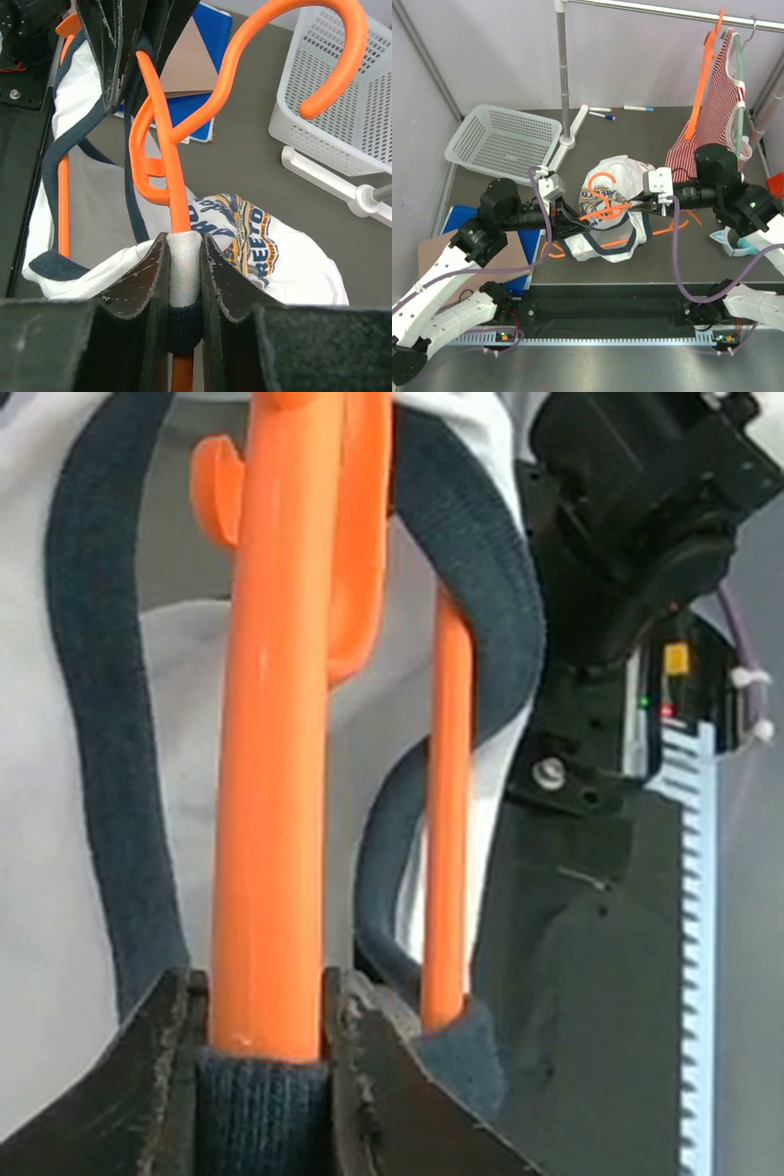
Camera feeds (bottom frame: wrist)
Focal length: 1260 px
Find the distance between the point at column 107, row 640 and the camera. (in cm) 18.1 centimetres
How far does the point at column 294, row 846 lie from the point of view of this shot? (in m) 0.111 metres
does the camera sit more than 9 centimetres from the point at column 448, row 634 Yes
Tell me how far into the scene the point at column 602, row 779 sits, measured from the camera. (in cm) 54.0 centimetres
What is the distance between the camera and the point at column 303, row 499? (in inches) 4.8 inches
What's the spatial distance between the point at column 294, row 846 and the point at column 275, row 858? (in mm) 2 millimetres
